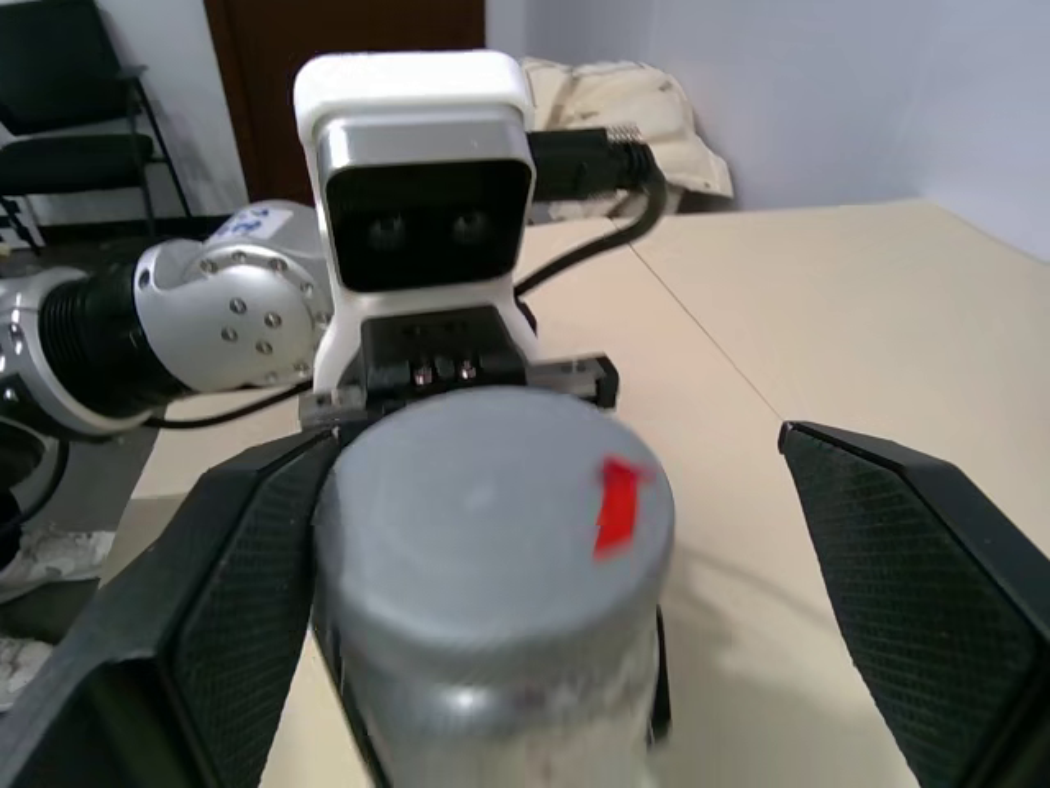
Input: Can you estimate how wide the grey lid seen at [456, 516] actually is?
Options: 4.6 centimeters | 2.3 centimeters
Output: 4.6 centimeters
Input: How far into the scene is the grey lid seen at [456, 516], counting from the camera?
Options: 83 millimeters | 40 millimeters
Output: 83 millimeters
